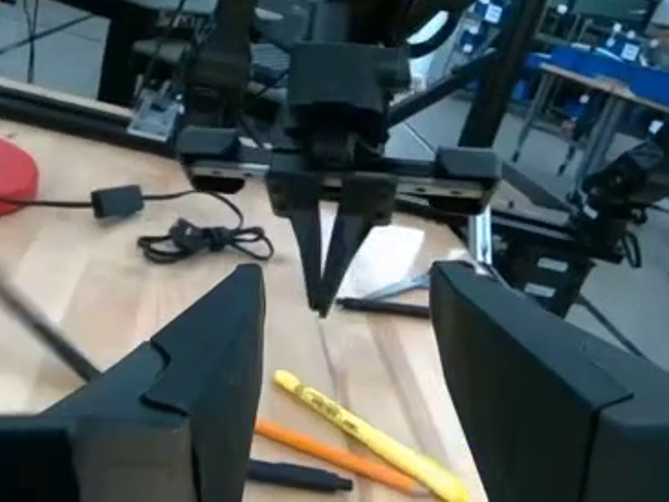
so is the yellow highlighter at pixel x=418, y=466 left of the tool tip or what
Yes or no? No.
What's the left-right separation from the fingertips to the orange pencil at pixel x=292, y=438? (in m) left by 0.008
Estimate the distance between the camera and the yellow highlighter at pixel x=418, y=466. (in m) 0.354
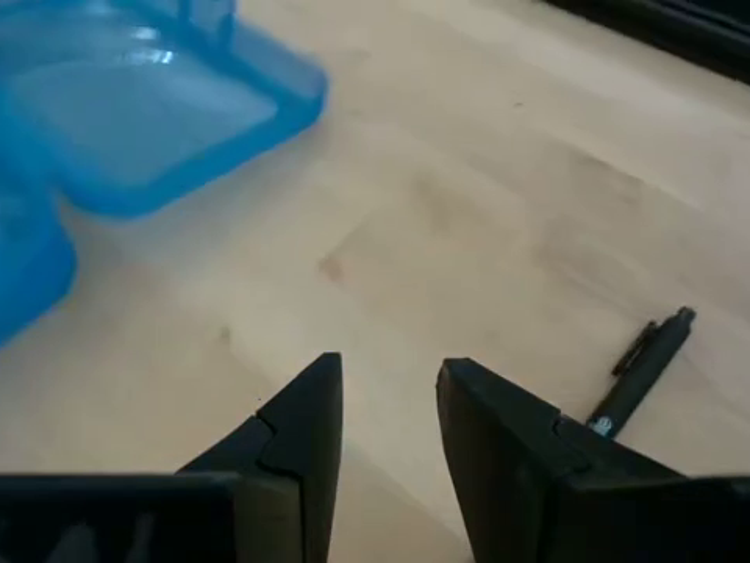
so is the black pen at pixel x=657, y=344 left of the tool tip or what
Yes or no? No.
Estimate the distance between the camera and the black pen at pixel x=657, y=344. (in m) 0.186
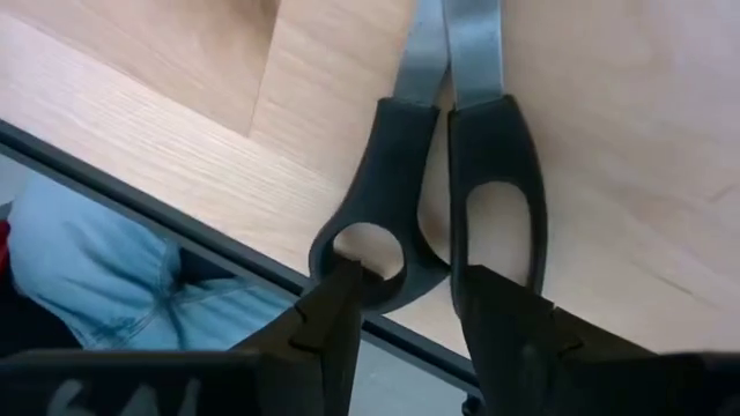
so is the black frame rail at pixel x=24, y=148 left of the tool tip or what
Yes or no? Yes.
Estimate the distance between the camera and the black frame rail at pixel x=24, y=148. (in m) 0.156
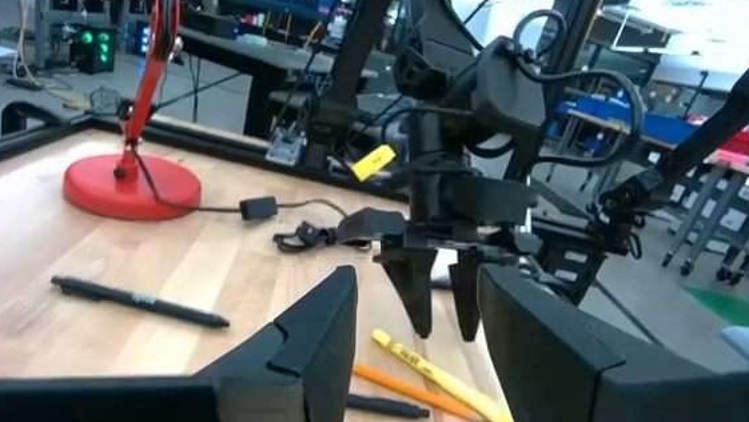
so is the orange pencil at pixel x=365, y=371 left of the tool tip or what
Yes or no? Yes.
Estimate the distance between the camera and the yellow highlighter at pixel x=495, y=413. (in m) 0.352
